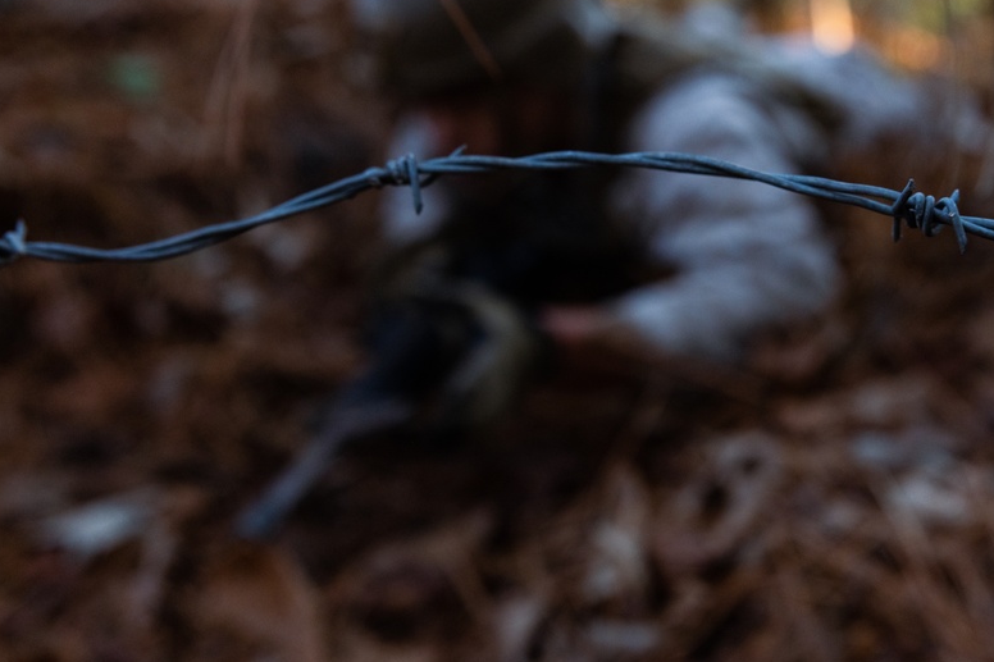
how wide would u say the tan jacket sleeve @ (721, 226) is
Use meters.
Roughly 0.192 meters

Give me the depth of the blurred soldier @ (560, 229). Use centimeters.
Roughly 142.7 centimeters

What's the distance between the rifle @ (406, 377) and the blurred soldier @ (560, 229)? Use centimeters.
Roughly 25.0 centimeters

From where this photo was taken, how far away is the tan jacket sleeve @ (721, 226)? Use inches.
Roughly 54.1 inches

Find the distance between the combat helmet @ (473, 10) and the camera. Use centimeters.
Roughly 133.8 centimeters

